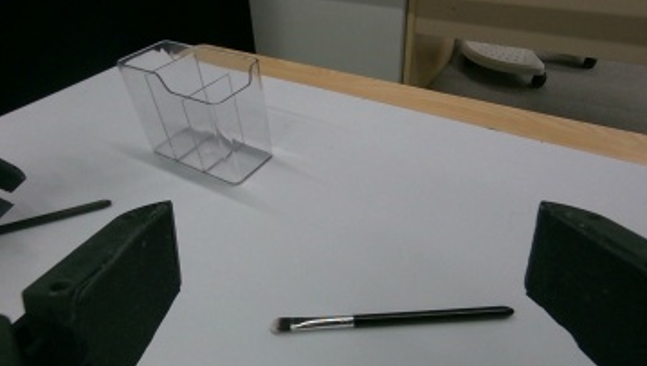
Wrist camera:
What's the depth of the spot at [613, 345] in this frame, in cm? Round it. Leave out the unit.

7

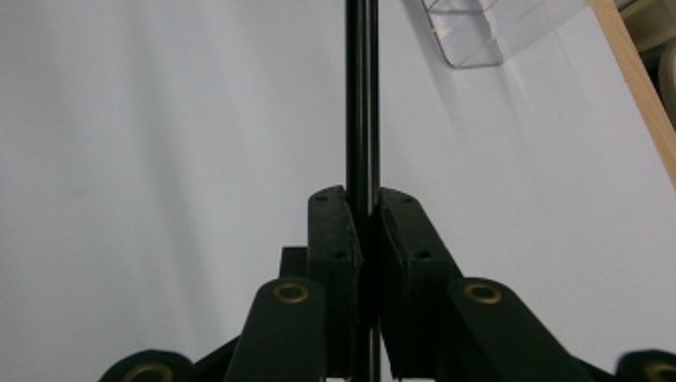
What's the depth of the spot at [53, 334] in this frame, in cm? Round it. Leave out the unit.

15

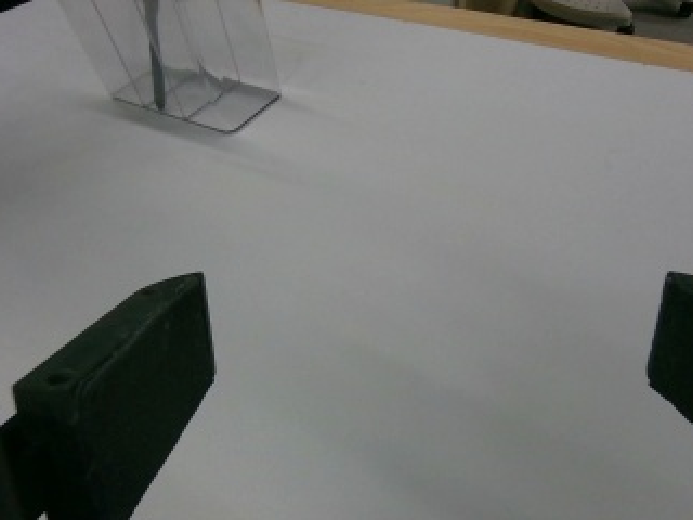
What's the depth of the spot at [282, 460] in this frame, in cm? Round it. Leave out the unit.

17

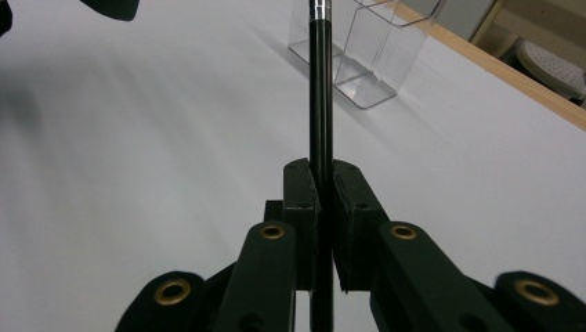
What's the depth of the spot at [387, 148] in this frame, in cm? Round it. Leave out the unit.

27

